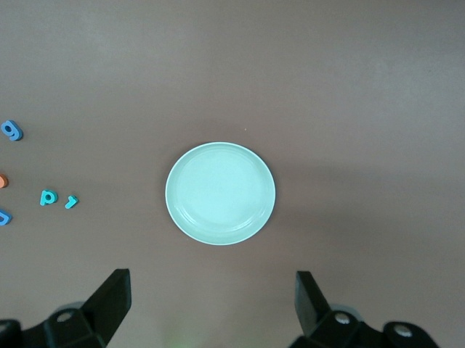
The distance from the camera to the blue plate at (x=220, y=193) is 53.2 centimetres.
